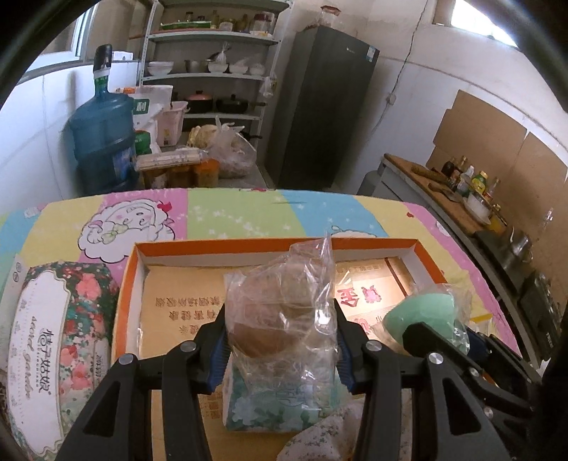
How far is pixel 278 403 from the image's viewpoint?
89 mm

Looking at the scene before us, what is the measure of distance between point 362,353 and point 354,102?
186.0cm

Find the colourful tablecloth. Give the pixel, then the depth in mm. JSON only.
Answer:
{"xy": [231, 213], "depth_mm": 242}

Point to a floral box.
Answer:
(60, 340)

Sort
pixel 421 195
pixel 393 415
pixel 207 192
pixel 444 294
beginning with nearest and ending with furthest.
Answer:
pixel 393 415 < pixel 444 294 < pixel 207 192 < pixel 421 195

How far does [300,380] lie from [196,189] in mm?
253

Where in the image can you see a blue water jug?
[103, 142]

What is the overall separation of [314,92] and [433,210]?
1.21 metres

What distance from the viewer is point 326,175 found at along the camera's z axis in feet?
6.25

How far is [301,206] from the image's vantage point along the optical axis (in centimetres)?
28.3

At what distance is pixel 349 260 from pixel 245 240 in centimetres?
11.2

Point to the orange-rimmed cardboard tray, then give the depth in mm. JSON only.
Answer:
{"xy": [249, 245], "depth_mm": 172}

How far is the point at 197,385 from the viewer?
0.06 metres

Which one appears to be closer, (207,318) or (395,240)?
(207,318)

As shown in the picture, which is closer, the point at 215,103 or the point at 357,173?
the point at 215,103

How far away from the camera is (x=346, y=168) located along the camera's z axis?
196.6 cm

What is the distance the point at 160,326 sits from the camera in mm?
132

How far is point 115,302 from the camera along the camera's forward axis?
106 millimetres

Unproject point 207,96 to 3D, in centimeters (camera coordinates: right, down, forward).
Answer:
(-58.4, -118.5, 133.7)

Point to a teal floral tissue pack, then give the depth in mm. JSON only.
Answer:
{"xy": [263, 408], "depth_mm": 87}

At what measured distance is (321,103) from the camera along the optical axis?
1363 millimetres

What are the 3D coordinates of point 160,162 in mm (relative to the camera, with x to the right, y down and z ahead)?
(-428, -299, 640)
